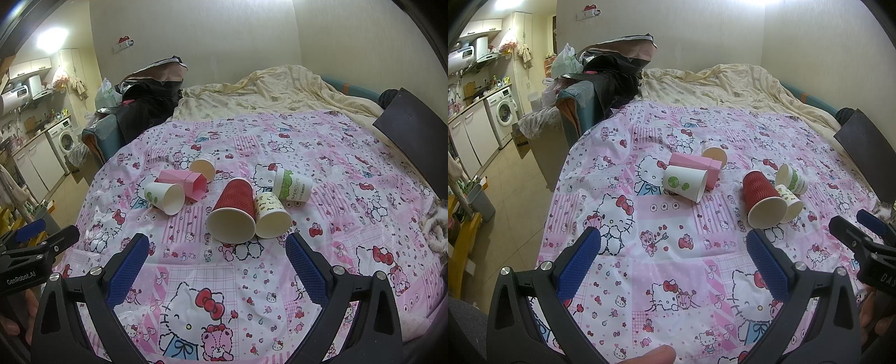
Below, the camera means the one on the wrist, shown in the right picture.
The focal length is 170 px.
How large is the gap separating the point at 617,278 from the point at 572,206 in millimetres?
190

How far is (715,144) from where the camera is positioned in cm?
53.8

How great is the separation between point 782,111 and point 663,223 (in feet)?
3.566

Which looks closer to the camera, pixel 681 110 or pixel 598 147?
pixel 598 147

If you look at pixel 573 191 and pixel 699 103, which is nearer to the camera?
pixel 573 191

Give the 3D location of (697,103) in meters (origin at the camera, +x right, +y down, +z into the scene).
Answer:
(0.137, -0.426, 0.897)

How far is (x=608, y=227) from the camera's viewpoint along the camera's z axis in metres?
0.289

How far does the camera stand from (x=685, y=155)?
1.339 feet

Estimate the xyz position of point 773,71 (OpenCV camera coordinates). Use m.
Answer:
(0.964, -1.035, 1.214)

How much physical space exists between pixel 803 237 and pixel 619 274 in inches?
15.12

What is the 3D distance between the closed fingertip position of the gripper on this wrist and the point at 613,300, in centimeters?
17.2

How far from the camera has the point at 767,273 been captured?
72 millimetres

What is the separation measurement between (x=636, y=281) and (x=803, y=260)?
0.320 metres

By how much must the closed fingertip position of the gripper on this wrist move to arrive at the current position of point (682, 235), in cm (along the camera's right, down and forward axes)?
(1.7, 6.6, 16.8)

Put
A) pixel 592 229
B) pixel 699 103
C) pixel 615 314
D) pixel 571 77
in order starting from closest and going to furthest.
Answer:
pixel 592 229 < pixel 615 314 < pixel 571 77 < pixel 699 103

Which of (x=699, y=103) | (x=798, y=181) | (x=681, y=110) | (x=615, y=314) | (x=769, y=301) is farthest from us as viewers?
(x=699, y=103)

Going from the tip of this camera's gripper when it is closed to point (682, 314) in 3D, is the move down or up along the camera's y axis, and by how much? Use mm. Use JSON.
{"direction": "down", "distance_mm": 155}

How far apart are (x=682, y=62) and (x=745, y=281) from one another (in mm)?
1649

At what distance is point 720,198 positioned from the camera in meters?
0.377

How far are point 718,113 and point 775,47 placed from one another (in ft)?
4.161

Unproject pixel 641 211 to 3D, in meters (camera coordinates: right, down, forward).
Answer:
(-0.063, 0.063, 0.338)

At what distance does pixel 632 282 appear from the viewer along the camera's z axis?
0.220m

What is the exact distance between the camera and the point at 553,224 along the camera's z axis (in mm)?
290

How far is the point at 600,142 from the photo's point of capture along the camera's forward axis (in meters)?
0.445

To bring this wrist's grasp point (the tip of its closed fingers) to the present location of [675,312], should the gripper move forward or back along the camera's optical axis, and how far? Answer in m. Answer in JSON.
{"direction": "forward", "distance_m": 0.059}

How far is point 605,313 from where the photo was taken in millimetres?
169

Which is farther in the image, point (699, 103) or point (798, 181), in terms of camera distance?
point (699, 103)
